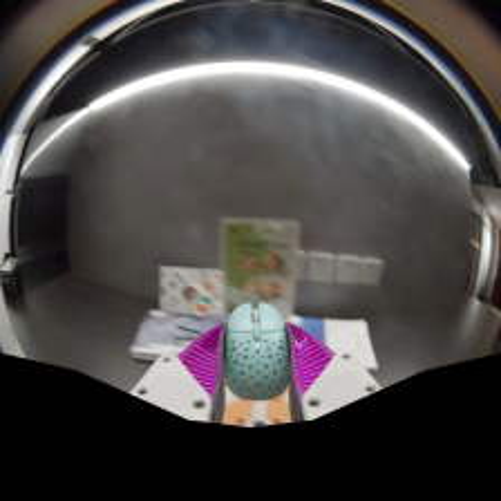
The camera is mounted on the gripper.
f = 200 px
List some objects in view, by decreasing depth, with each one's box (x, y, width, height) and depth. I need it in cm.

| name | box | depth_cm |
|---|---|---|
| white wall socket | [293, 250, 16, 30] | 61.8 |
| white wall socket | [309, 253, 29, 29] | 61.6 |
| white wall socket | [335, 255, 27, 29] | 61.2 |
| white wall socket | [360, 257, 25, 29] | 60.1 |
| green book | [221, 217, 79, 103] | 55.0 |
| blue and white booklet | [291, 315, 87, 54] | 47.9 |

